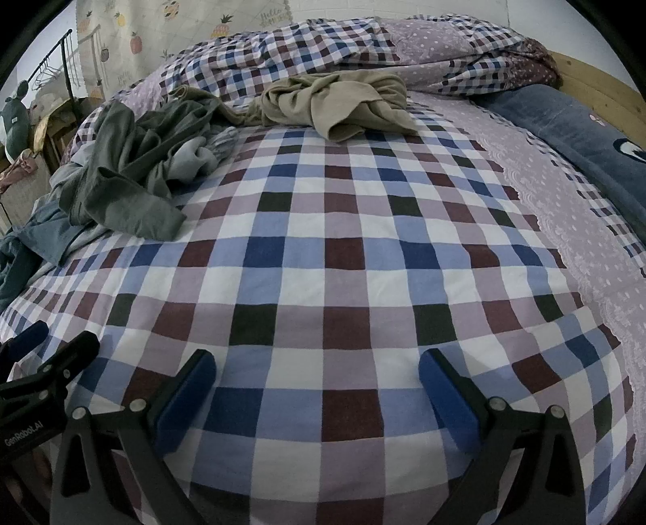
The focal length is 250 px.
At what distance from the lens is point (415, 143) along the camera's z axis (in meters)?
0.256

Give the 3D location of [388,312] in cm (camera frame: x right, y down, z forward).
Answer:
(3.7, 1.7, 12.7)

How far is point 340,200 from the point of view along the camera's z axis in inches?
7.16

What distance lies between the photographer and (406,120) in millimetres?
277

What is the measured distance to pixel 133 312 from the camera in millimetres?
126

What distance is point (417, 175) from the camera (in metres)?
0.209

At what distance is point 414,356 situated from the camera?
110mm

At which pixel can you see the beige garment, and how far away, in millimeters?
(347, 105), 218 millimeters

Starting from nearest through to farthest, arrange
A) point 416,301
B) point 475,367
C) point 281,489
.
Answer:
point 281,489, point 475,367, point 416,301

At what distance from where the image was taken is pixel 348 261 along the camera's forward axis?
147 millimetres

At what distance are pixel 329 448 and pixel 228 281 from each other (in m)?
0.104

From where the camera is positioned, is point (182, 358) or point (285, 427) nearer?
point (285, 427)

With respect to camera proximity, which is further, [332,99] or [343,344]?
[332,99]

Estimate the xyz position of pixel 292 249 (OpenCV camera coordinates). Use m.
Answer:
(-0.017, -0.020, 0.153)

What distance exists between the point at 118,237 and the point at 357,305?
230mm

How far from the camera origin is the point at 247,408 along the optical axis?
0.299 ft

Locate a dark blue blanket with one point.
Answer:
(586, 133)

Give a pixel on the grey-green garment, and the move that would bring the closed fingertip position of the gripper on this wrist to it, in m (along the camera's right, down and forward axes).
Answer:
(121, 182), offset (-0.175, -0.124, 0.025)

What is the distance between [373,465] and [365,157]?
25.1 centimetres

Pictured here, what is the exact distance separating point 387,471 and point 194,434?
0.263 feet
